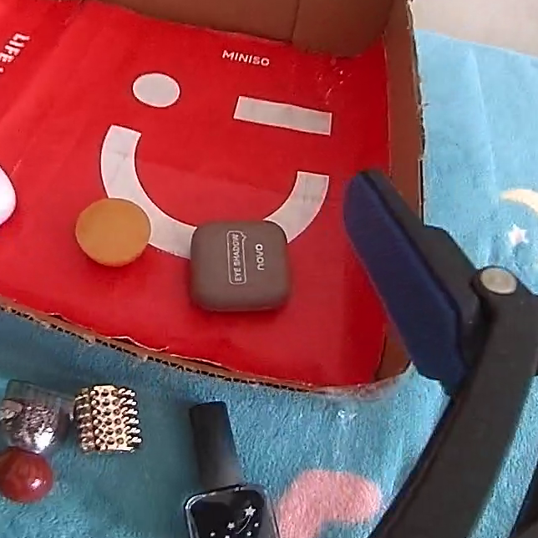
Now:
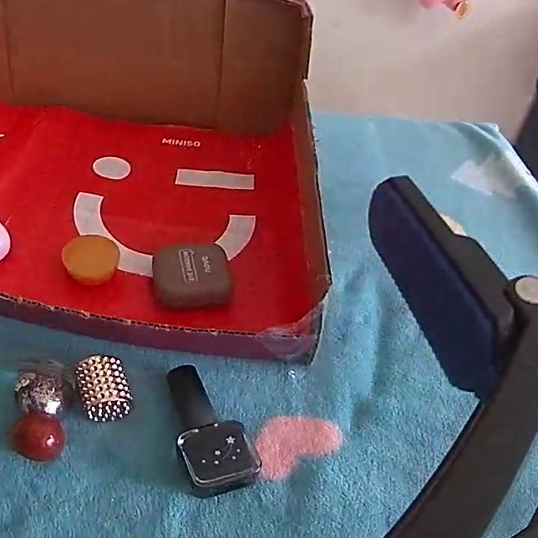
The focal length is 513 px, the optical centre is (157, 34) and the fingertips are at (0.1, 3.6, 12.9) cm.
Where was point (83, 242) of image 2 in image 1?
[107, 209]
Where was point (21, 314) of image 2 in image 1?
[19, 311]
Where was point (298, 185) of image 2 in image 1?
[388, 138]
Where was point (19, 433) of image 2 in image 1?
[1, 468]
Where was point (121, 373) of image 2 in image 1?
[132, 409]
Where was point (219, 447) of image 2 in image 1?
[234, 519]
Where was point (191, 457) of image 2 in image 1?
[199, 525]
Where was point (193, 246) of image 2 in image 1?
[246, 225]
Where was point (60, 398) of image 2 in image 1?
[54, 430]
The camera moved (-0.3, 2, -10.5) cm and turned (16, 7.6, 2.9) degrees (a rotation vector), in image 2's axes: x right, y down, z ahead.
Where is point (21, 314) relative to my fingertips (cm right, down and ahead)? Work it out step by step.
In image 1: (19, 311)
Lens distortion: large, but it has little effect on this depth
Corrected for the turn = (19, 311) rotated by (-16, -7.6, -2.9) degrees = (-78, 571)
Disparity in y = 571 − 314 = 257 px
Pixels from centre = 571 − 34 = 537 px
Depth = (focal length × move down − pixels from centre × move ahead) ÷ disparity = (513 × 2 − 537 × (-10.5)) ÷ 257 = (1026 − (-5638.5)) ÷ 257 = 6664.5 ÷ 257 = 25.9 cm
Right of the camera ≈ -7.9 cm
Down from the camera ≈ 16.3 cm
Offset = (right, down, depth) − fingertips = (-7.9, 16.3, 25.9) − (0.1, 3.6, 12.9) = (-8.0, 12.7, 13.0) cm
Would the fingertips close on that exact spot? no
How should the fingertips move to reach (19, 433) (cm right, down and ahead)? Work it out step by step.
In image 1: (1, 468)
Lens distortion: too large to triangulate
Depth ≈ 18.3 cm
Right of the camera ≈ -6.6 cm
Down from the camera ≈ 19.0 cm
Offset = (right, down, depth) − fingertips = (-6.6, 19.0, 18.3) − (0.1, 3.6, 12.9) = (-6.7, 15.4, 5.4) cm
Would the fingertips close on that exact spot? no
